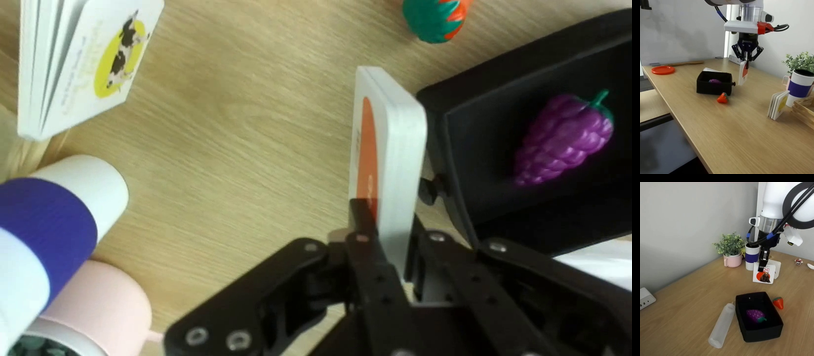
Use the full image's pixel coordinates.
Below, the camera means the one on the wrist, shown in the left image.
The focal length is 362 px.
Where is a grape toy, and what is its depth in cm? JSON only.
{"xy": [563, 141], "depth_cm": 25.4}
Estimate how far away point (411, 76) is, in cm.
28.4
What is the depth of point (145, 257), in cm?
36.6
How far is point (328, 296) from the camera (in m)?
0.123
